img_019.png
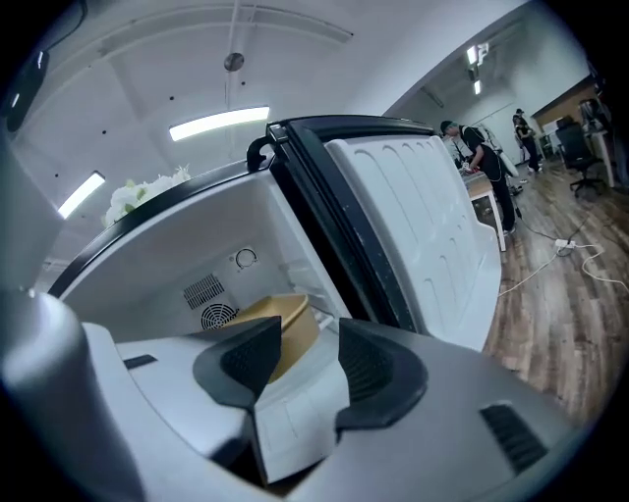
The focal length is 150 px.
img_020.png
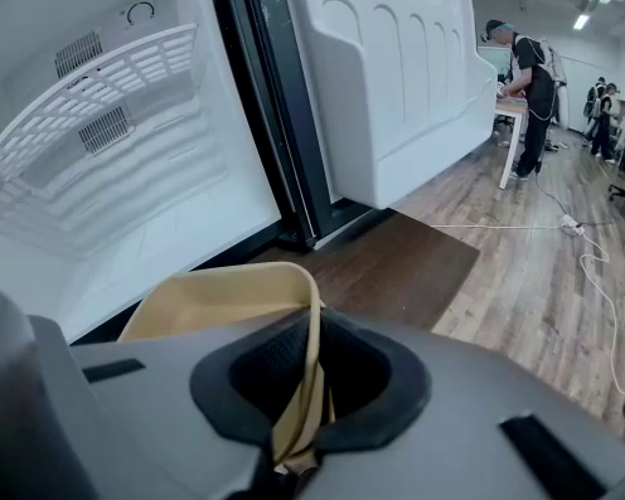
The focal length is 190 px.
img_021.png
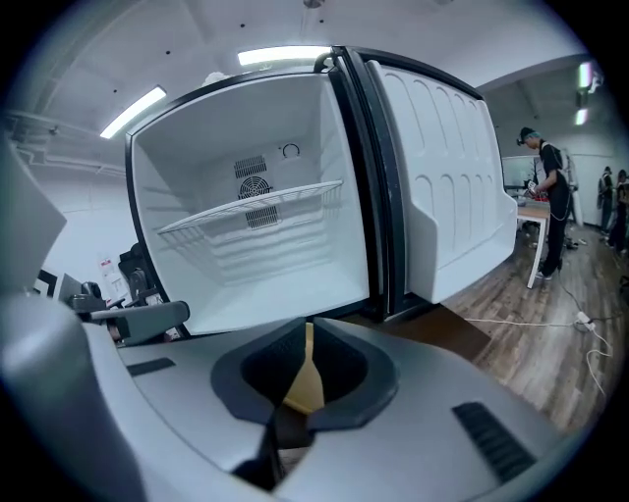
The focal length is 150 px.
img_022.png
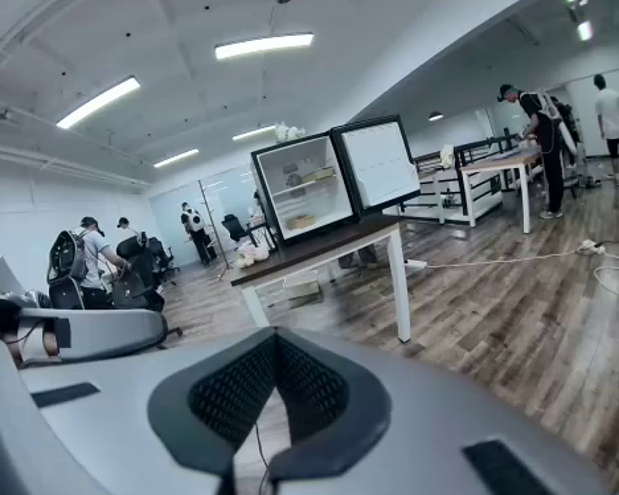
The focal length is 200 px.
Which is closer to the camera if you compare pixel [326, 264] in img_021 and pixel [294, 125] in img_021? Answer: pixel [294, 125] in img_021
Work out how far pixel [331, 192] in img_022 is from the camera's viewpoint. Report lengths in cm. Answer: 115.4 cm
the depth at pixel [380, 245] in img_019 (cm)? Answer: 12.7 cm
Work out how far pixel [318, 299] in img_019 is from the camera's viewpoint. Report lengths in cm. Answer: 19.9 cm
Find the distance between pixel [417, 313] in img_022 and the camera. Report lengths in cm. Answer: 136.0 cm
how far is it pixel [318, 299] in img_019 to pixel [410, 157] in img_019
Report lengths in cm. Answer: 26.5 cm
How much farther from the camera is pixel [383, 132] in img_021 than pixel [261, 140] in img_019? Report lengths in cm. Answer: 2.6 cm
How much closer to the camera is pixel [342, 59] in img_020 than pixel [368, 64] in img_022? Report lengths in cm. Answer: 241.1 cm
